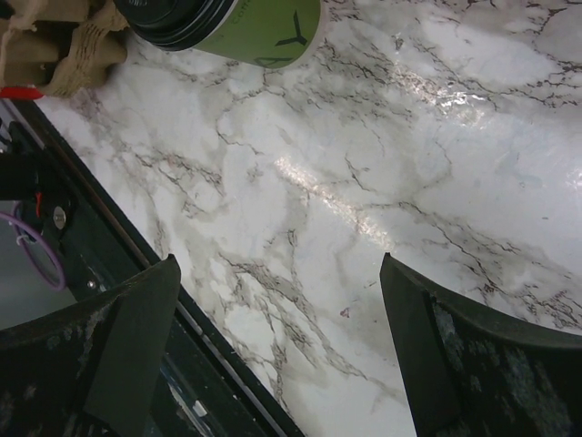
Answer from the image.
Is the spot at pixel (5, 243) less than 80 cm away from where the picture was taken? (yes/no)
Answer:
Yes.
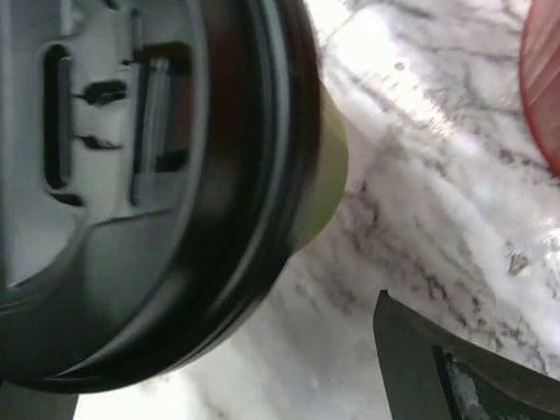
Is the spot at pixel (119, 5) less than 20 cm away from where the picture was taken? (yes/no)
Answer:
Yes.
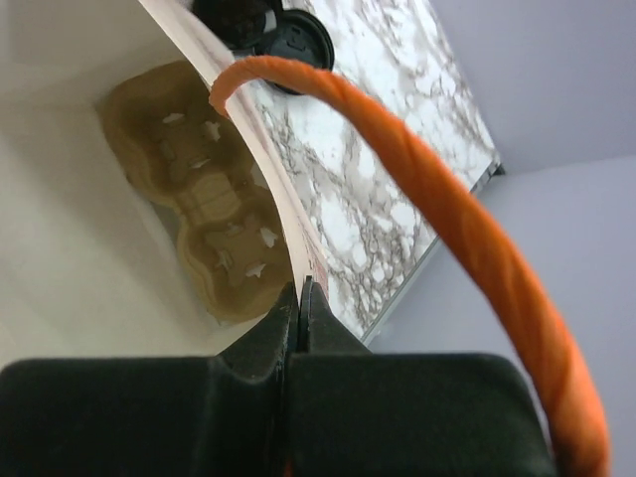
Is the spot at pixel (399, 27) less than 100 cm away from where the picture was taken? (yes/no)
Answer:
Yes.
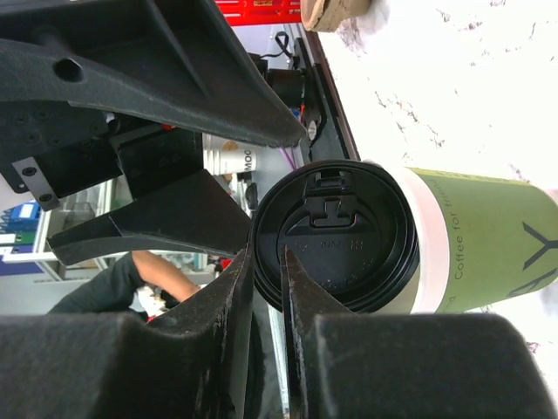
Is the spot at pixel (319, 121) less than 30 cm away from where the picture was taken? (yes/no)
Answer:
No.
